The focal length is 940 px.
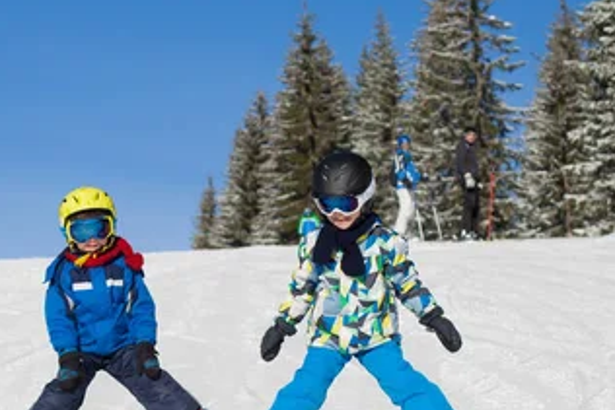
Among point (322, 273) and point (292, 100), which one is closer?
point (322, 273)

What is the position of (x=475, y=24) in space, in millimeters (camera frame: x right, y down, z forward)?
(6324, -6783, 36104)

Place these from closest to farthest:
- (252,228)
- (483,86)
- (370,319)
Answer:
(370,319)
(483,86)
(252,228)

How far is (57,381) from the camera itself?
482cm

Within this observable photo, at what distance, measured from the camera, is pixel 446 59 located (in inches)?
1396

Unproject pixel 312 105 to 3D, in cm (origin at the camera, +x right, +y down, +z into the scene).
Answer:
(21, -465, 4468)

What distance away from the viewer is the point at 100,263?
5115 mm

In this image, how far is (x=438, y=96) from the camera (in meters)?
36.4

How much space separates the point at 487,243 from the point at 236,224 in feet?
129

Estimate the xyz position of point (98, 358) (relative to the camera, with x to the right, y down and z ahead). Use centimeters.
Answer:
(-116, 85, 511)

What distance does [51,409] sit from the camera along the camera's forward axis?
15.9ft

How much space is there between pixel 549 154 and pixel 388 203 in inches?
297

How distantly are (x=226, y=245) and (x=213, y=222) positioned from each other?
1579cm

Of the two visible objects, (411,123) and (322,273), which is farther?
(411,123)

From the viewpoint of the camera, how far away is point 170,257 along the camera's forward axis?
14127 mm

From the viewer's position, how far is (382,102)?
48.0m

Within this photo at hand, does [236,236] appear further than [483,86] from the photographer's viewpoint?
Yes

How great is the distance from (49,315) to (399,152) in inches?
413

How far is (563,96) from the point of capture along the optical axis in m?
43.3

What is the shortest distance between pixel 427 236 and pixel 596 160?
1469 cm

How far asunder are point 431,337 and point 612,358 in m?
1.76

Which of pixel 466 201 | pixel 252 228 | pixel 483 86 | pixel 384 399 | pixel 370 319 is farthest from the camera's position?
pixel 252 228

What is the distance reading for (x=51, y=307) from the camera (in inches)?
197
